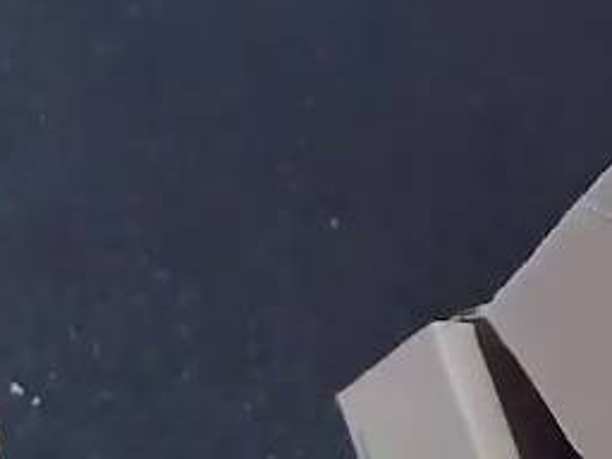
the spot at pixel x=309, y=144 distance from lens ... 29.1 centimetres
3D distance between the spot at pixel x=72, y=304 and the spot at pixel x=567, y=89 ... 12.5 centimetres
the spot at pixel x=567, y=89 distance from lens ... 30.5 centimetres
